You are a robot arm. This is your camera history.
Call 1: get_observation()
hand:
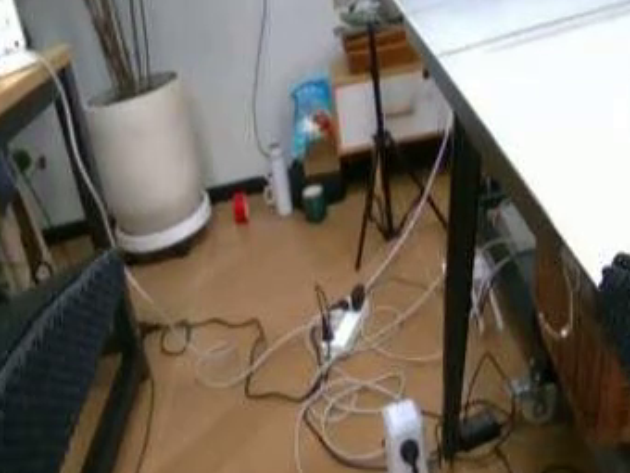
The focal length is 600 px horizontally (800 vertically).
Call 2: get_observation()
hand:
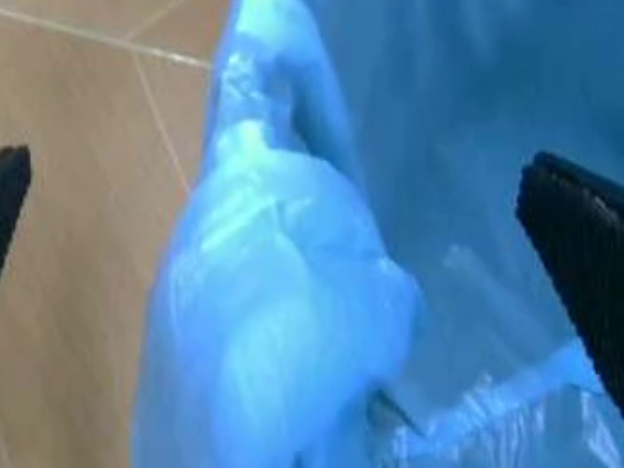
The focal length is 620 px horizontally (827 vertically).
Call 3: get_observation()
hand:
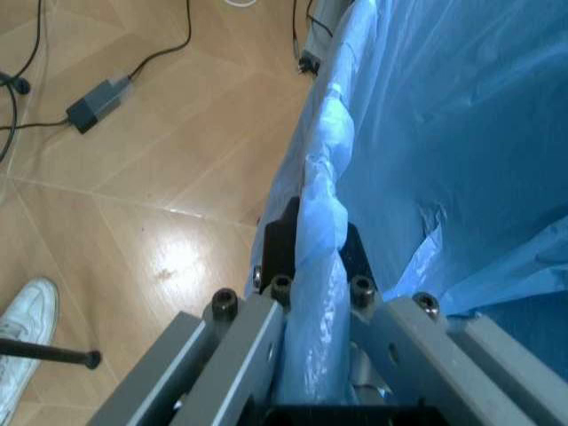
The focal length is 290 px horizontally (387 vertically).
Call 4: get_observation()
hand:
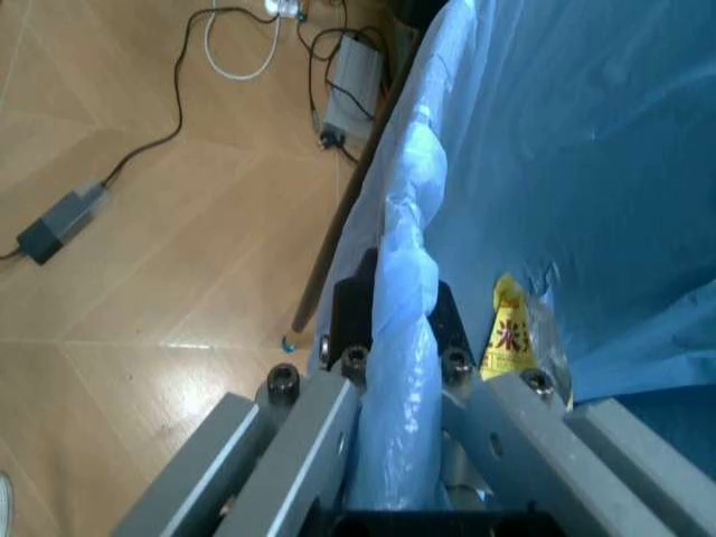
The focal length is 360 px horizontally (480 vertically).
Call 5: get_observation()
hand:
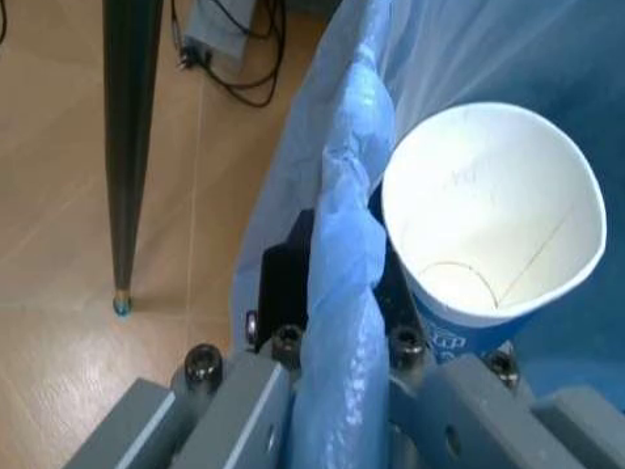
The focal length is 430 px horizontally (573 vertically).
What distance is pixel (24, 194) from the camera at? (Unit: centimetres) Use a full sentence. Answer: Pixel (24, 194) sits 79 cm from the camera.
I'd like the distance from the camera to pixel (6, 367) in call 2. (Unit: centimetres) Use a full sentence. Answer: The distance between the lens and pixel (6, 367) in call 2 is 33 cm.
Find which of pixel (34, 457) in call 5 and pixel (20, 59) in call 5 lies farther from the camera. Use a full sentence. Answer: In terms of distance to the camera, between pixel (34, 457) in call 5 and pixel (20, 59) in call 5 the larger belongs to pixel (20, 59) in call 5.
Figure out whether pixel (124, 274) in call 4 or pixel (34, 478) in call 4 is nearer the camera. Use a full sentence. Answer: Of the two, pixel (34, 478) in call 4 and pixel (124, 274) in call 4, the one nearest the camera is pixel (34, 478) in call 4.
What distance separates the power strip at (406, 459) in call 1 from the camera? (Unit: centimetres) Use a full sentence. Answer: The scene depth at the power strip at (406, 459) in call 1 is 117 cm.
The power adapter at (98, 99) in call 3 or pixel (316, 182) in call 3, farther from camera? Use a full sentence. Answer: From the camera's viewpoint, the farther of the power adapter at (98, 99) in call 3 and pixel (316, 182) in call 3 is the power adapter at (98, 99) in call 3.
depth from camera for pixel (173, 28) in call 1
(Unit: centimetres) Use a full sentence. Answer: The distance from the camera to pixel (173, 28) in call 1 is 252 cm.
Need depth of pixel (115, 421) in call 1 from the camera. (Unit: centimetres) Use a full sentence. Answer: Pixel (115, 421) in call 1 appears at a camera distance of 152 cm.
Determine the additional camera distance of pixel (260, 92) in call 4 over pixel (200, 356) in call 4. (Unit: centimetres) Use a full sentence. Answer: Depth-wise, pixel (260, 92) in call 4 exceeds pixel (200, 356) in call 4 by 21 cm.
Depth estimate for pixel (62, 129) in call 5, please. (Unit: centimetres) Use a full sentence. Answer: In camera coordinates, pixel (62, 129) in call 5 has a depth of 84 cm.
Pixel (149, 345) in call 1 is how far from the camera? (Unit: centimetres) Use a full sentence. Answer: By my estimate, pixel (149, 345) in call 1 is 191 cm from the camera.
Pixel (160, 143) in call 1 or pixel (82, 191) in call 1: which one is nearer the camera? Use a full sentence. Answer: Looking at pixel (160, 143) in call 1 and pixel (82, 191) in call 1, the camera sits closer to pixel (82, 191) in call 1.
